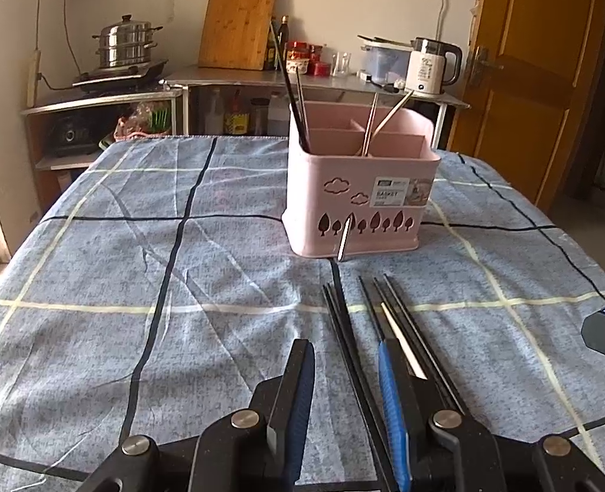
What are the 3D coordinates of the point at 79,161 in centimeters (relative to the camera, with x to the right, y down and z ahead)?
(-94.5, -35.1, 128.9)

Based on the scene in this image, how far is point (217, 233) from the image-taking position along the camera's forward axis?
395mm

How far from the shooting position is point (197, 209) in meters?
0.435

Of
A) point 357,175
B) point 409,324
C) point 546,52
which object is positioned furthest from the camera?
point 546,52

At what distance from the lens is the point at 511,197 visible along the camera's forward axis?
557 millimetres

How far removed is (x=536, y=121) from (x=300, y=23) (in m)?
1.236

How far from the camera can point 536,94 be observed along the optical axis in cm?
135.3

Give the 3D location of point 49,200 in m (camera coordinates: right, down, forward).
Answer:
(-1.190, -0.214, 1.389)

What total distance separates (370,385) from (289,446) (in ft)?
0.622

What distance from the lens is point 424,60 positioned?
1201 mm

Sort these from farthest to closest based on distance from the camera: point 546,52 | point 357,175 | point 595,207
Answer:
point 595,207, point 546,52, point 357,175

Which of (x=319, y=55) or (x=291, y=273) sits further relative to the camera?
(x=319, y=55)

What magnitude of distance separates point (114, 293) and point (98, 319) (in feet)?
0.108

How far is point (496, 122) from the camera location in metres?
1.438

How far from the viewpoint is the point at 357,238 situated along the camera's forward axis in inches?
15.05

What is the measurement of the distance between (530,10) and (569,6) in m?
0.261

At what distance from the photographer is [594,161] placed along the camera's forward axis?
2440 millimetres

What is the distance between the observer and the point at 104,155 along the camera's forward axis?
0.589 m

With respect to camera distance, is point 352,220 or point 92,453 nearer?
point 92,453

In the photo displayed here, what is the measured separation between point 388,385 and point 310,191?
0.863ft

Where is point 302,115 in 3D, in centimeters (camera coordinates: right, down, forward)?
(-0.2, -12.3, 32.8)

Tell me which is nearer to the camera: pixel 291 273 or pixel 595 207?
pixel 291 273

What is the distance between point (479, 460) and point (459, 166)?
0.681 metres
